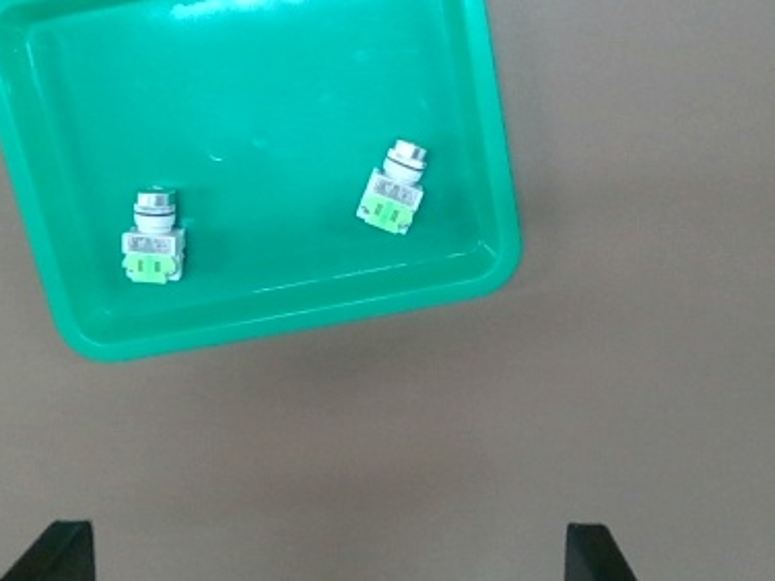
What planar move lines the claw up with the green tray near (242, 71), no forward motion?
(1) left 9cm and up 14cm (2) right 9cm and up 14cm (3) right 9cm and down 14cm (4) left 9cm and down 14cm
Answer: 1
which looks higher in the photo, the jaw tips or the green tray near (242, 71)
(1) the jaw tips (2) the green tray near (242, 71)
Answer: 2
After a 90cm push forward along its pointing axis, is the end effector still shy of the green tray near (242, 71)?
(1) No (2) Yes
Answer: 1
